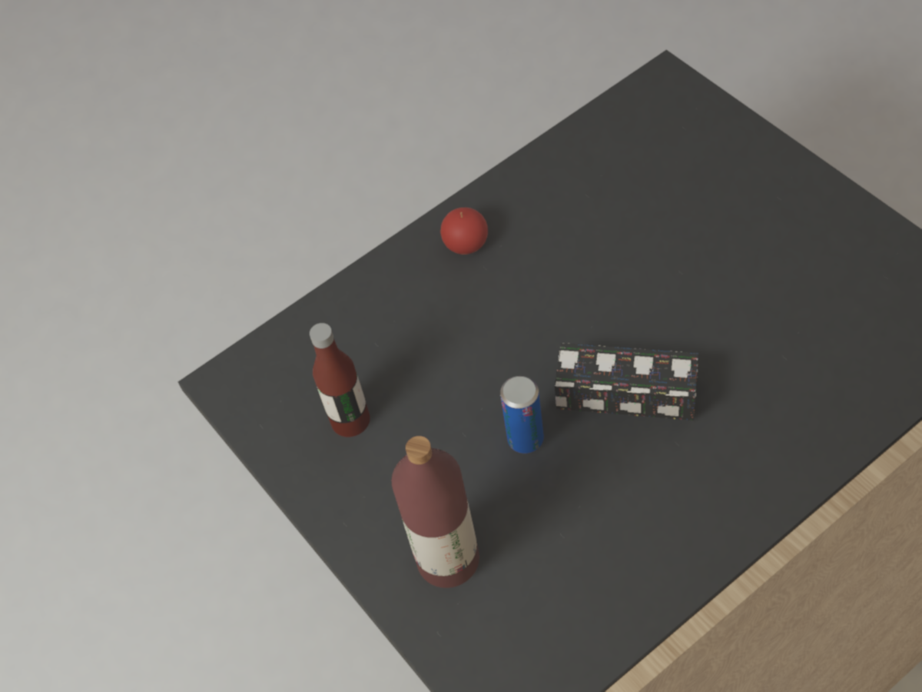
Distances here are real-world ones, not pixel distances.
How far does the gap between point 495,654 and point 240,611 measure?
93.3cm

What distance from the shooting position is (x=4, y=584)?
261.5 centimetres

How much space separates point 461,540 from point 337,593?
2.917 feet

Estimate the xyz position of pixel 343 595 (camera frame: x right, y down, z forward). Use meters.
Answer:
(-0.227, 0.483, 2.522)

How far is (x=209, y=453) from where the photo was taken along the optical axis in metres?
2.74

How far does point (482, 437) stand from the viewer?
1.92 m

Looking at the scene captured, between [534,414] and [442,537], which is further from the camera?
[534,414]

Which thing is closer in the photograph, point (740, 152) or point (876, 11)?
point (740, 152)

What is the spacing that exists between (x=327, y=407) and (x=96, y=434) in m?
1.09

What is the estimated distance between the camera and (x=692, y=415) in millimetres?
1886

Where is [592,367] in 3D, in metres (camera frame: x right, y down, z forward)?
(0.190, 0.032, 1.891)

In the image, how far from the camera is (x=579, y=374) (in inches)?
74.29

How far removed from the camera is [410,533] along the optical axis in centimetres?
168.5

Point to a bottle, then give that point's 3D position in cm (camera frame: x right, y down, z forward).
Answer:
(436,514), at (-3.1, 20.8, 161.2)

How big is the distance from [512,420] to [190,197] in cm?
159.1

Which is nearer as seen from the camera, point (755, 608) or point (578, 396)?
point (755, 608)

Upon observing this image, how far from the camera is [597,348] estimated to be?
1.91 m

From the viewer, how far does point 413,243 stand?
2.14 metres
